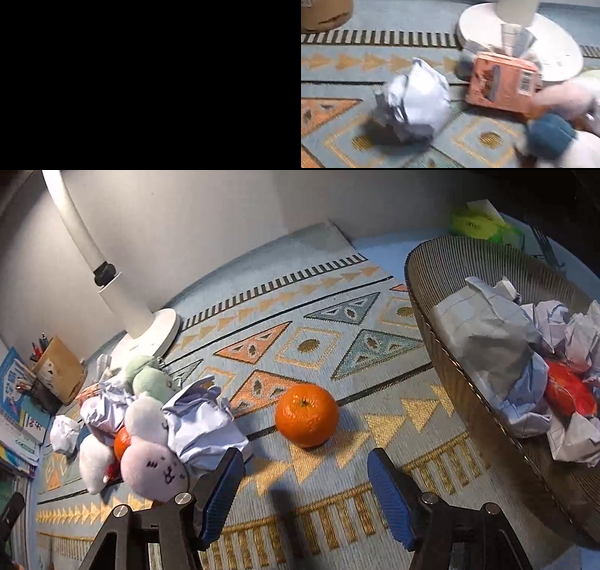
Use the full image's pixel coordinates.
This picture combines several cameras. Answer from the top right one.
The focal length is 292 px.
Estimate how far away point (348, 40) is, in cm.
30.6
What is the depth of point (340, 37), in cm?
30.9
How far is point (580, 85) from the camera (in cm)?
21.3
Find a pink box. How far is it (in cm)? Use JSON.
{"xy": [501, 88], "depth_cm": 24.1}
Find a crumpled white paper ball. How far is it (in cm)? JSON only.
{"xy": [411, 108], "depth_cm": 19.3}
